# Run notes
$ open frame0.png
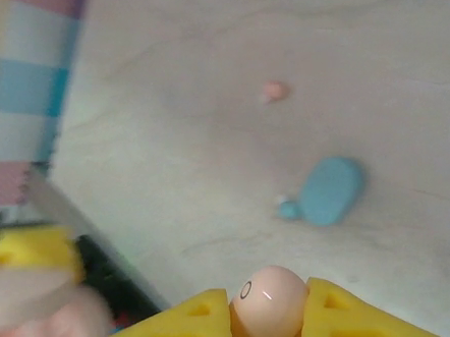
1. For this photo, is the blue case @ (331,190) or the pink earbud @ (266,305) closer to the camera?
the pink earbud
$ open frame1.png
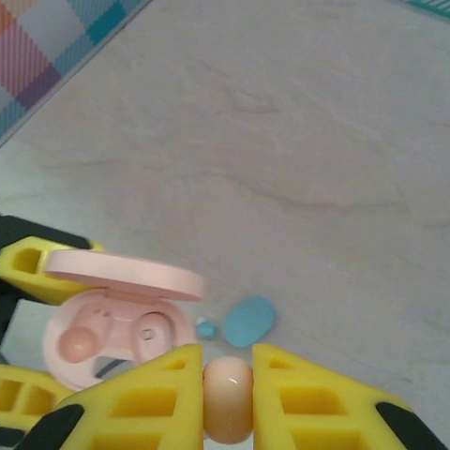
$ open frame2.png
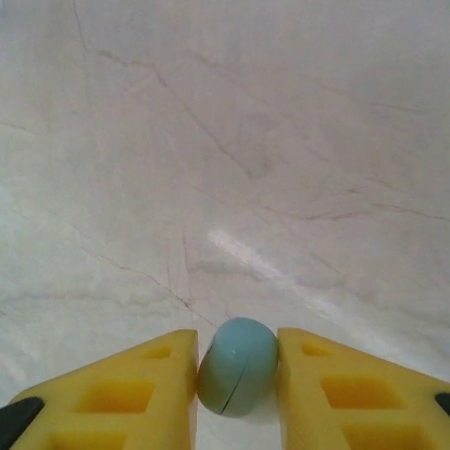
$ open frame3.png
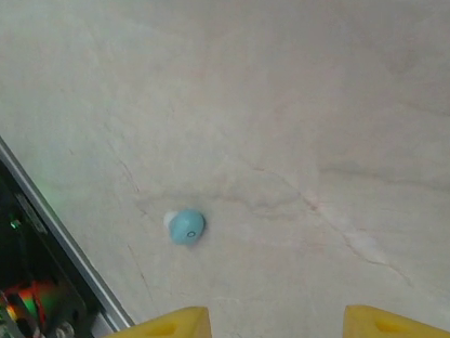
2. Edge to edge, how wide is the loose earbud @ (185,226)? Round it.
2 centimetres
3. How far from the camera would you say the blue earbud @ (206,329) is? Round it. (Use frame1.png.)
40 centimetres
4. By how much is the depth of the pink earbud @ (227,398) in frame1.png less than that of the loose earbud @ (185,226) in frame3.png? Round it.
14 centimetres
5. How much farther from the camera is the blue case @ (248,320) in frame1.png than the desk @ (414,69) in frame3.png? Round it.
22 centimetres
